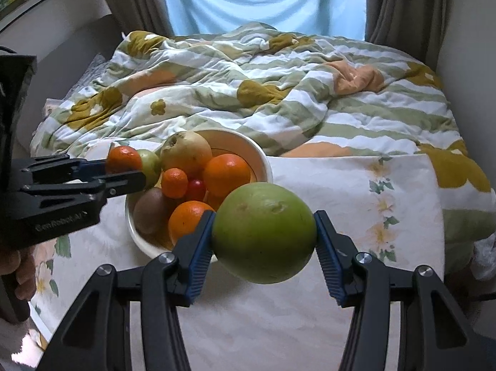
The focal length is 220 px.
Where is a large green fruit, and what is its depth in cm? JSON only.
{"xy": [263, 236], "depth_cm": 8.5}
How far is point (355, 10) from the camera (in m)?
1.03
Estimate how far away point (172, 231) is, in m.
0.21
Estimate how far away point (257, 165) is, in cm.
28.1
